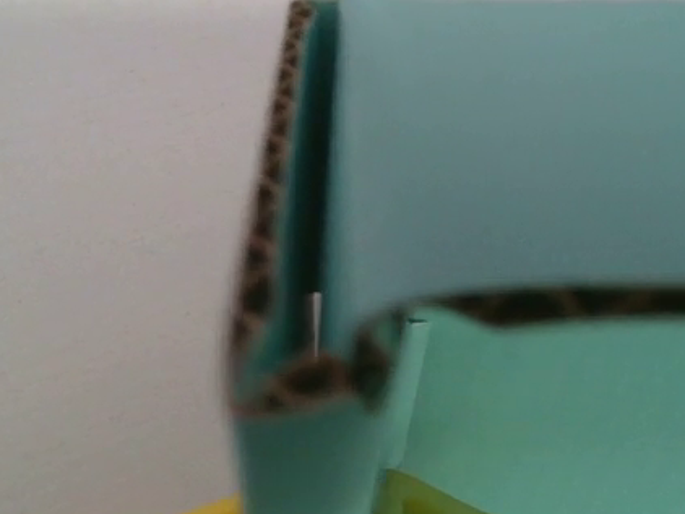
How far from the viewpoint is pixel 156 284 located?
4.55 inches

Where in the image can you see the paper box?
(581, 164)

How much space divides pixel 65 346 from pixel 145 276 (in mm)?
19

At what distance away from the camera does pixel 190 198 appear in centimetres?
12.3

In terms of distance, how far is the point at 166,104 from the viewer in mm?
127

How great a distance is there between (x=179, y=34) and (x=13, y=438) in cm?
8.5

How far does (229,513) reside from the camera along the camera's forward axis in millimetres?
75

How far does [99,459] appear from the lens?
102 millimetres

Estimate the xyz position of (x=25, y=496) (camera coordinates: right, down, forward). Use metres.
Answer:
(-0.050, 0.038, 0.096)

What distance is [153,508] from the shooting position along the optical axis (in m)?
0.10

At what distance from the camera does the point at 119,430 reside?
4.14 inches

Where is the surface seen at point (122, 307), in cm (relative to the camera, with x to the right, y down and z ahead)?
(-3.9, 0.9, 11.2)

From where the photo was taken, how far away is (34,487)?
0.10m

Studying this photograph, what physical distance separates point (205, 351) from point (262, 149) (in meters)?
0.04

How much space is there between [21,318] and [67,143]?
3.4cm
